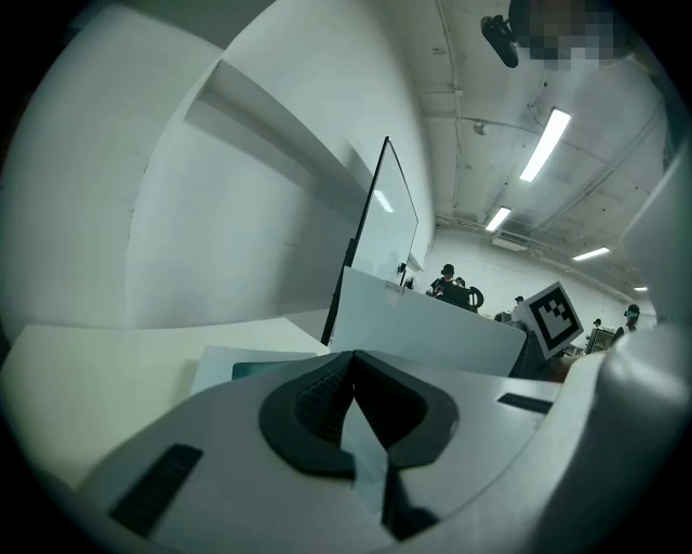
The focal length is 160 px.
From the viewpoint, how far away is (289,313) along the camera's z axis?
0.898m

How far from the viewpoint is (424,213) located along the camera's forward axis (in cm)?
262.4

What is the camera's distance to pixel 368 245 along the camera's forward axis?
80.9 cm

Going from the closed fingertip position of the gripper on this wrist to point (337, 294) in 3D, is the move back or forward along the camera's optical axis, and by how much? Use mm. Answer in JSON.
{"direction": "forward", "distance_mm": 601}

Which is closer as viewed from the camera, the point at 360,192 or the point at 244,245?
the point at 244,245

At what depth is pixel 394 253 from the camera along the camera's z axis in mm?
1216

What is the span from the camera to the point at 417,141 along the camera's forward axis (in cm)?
149.2

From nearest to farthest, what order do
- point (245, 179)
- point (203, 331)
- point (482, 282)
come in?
point (203, 331), point (245, 179), point (482, 282)

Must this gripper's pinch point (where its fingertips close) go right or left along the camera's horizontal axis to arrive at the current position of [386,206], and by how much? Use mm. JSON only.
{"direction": "right", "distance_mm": 216}

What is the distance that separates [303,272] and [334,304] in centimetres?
30.7

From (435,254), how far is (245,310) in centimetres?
486.0

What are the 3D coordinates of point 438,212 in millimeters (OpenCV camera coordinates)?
(2417, -1645, 3848)

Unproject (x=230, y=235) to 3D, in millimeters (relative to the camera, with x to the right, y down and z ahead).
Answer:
(-433, -147, 529)

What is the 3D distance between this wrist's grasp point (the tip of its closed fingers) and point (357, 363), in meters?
0.012

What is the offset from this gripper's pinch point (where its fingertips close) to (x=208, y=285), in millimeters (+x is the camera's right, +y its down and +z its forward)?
(-522, -15, 391)

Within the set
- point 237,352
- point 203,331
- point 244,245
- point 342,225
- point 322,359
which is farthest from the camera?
point 342,225

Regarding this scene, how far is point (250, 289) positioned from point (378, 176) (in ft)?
2.581

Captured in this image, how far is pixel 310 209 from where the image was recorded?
0.812 meters

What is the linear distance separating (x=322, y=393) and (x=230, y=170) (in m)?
0.692

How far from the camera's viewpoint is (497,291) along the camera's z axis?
11.091ft

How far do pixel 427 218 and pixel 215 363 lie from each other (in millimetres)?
3592

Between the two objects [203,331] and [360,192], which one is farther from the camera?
[360,192]

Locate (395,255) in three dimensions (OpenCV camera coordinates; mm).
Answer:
(384, -150, 1266)

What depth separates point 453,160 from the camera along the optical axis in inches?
79.53

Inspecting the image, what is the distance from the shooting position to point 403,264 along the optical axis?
1.446 metres

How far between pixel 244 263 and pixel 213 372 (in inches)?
19.80

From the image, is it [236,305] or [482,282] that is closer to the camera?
[236,305]
